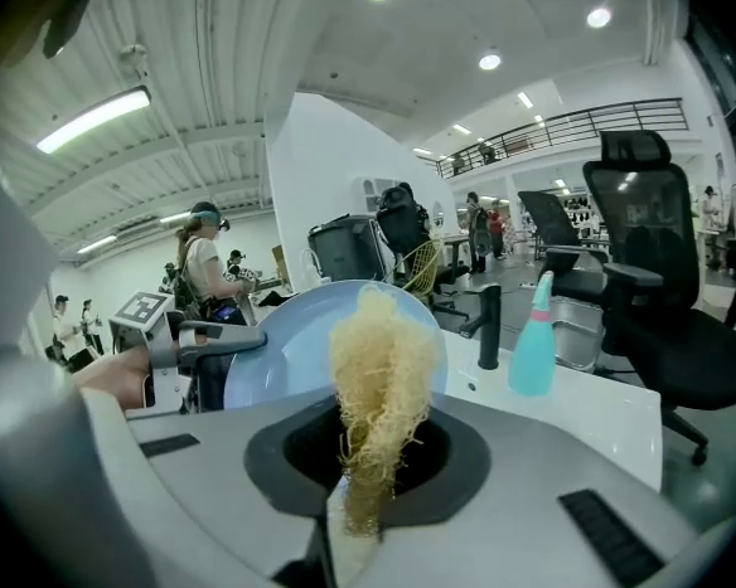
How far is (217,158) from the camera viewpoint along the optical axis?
2089 mm

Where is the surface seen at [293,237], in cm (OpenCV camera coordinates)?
(-73.4, -55.1, 175.5)

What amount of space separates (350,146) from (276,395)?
3.383m

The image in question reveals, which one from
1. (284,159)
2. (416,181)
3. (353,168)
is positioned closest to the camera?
(284,159)

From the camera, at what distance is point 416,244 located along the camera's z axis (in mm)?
1308

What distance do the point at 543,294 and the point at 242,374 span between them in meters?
0.443

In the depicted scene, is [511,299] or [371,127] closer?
[511,299]

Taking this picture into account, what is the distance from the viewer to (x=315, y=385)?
0.752 feet

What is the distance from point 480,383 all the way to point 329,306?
330mm

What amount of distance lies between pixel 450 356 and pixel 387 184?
3189mm

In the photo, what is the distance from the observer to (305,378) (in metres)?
0.234

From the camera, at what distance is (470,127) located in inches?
160.54

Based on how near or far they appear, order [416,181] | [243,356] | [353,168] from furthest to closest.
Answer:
[416,181]
[353,168]
[243,356]

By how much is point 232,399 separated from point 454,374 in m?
0.413

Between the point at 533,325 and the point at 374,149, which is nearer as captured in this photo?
the point at 533,325

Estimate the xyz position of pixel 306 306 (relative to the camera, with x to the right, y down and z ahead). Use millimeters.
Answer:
(-91, 19, 276)

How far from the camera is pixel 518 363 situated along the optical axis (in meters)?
0.273

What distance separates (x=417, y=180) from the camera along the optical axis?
340.4cm

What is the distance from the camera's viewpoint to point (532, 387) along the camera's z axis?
245mm

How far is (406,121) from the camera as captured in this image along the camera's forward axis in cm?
513.9

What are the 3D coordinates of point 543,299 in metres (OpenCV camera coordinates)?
(0.271, 0.009, 0.230)

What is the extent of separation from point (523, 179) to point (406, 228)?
4924 millimetres
